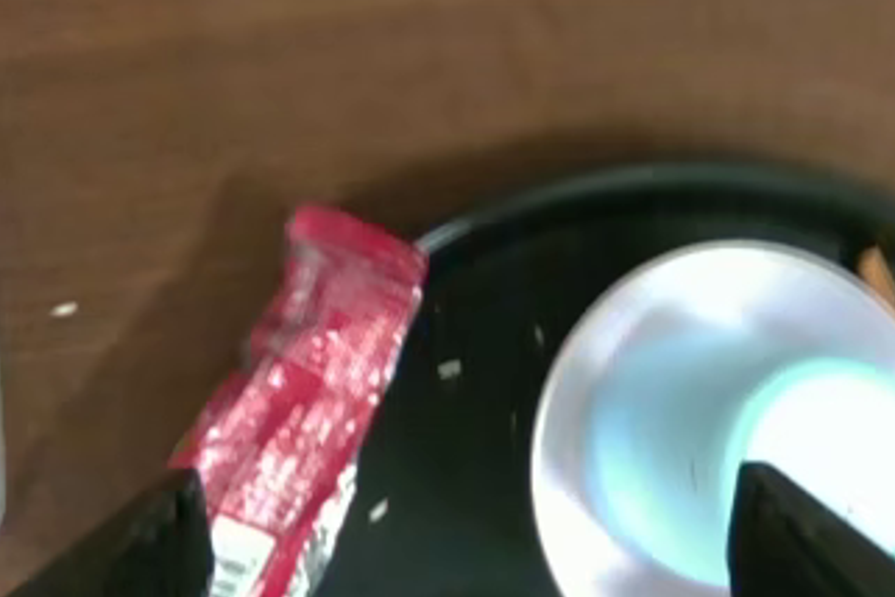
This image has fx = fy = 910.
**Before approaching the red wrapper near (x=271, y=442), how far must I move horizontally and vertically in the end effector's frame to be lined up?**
Left by 5.6 centimetres, then down by 9.8 centimetres

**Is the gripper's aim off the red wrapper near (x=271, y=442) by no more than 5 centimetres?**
No

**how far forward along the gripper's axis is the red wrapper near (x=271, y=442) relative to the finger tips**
12.1 centimetres

